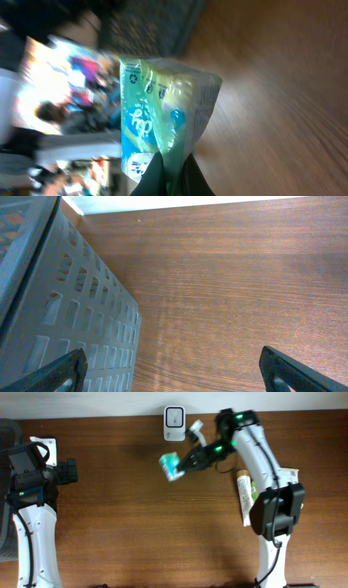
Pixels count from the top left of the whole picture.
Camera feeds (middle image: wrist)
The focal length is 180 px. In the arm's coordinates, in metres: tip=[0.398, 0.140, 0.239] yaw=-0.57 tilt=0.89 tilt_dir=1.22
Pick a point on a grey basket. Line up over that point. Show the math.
Grey basket: at (54, 316)
Going straight down, the gripper lands at: (209, 366)
Offset right in the picture ~ -0.100 m
Offset up in the picture ~ 0.031 m
Picture right, in the arm's axes = (cos(yaw), sin(yaw)) = (cos(-0.57), sin(-0.57)) = (0.842, -0.540)
Picture up, in the arm's axes = (-sin(yaw), cos(yaw)) = (0.540, 0.842)
Move = offset right * picture right + offset up * picture up = -0.100 * (0.842, -0.540) + 0.031 * (0.540, 0.842) = (-0.067, 0.080) m
Target = tip + move = (0.398, 0.140) + (-0.067, 0.080) = (0.331, 0.220) m
Length of the move = sqrt((-0.067)**2 + 0.080**2) = 0.104 m
Lined up already (within 0.02 m)? 0.104 >= 0.02, so no
